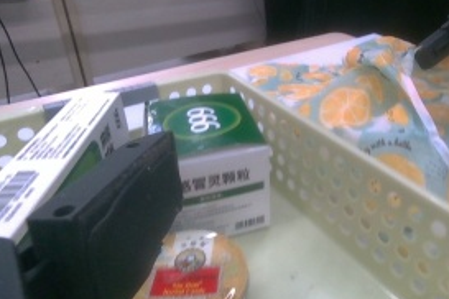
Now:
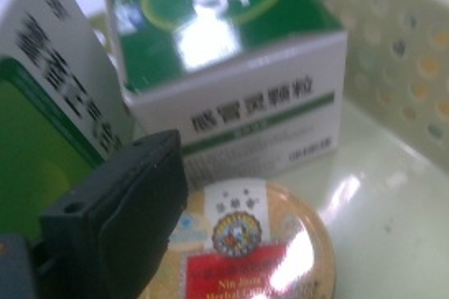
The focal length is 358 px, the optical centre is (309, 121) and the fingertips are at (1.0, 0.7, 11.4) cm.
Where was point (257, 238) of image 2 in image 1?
[202, 263]
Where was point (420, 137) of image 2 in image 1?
[324, 221]
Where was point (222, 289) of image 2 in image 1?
[174, 288]
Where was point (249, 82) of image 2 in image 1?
[212, 167]
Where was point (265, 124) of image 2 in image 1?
[220, 195]
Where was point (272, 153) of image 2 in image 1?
[223, 219]
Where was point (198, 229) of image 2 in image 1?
[167, 255]
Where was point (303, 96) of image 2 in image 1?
[243, 180]
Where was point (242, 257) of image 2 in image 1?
[190, 272]
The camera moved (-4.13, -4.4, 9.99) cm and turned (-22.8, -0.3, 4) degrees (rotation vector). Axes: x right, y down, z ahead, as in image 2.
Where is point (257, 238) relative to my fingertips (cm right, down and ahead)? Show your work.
In image 1: (202, 263)
Lens distortion: small
With the camera's turn undone = (202, 263) rotated by (22.8, 0.3, -4) degrees = (216, 120)
Shift in y = 120 − 238 = -118 px
Pixels from centre = 120 − 121 = -1 px
Depth = (focal length × move down − pixels from centre × move ahead) / shift = (358 × (-4.4) − (-1) × 9.99) / (-118) = (-1575.2 − (-9.99)) / (-118) = -1565.21 / (-118) = 13.3 cm
Right of the camera = (x − centre x) × depth / focal length = (257 − 309) × 13.3 / 358 = -1.9 cm
Down from the camera = (y − centre y) × depth / focal length = (238 − 121) × 13.3 / 358 = 4.3 cm
From the fingertips = (right, down, depth) − fingertips = (-1.9, 4.3, 13.3) − (1.0, 0.7, 11.4) = (-2.9, 3.6, 1.9) cm
Between the fingers? no
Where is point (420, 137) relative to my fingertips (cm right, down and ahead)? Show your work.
In image 1: (324, 221)
Lens distortion: small
With the camera's turn undone = (324, 221) rotated by (22.8, 0.3, -4) degrees = (327, 75)
Shift in x = 327 − 420 = -93 px
Pixels from centre = 327 − 309 = 18 px
Depth = (focal length × move right − pixels from centre × move ahead) / shift = (358 × (-4.13) − 18 × 9.99) / (-93) = (-1478.54 − 179.82) / (-93) = -1658.36 / (-93) = 17.8 cm
Right of the camera = (x − centre x) × depth / focal length = (420 − 309) × 17.8 / 358 = 5.5 cm
Down from the camera = (y − centre y) × depth / focal length = (137 − 121) × 17.8 / 358 = 0.8 cm
From the fingertips = (right, down, depth) − fingertips = (5.5, 0.8, 17.8) − (1.0, 0.7, 11.4) = (4.5, 0.1, 6.4) cm
Between the fingers? no
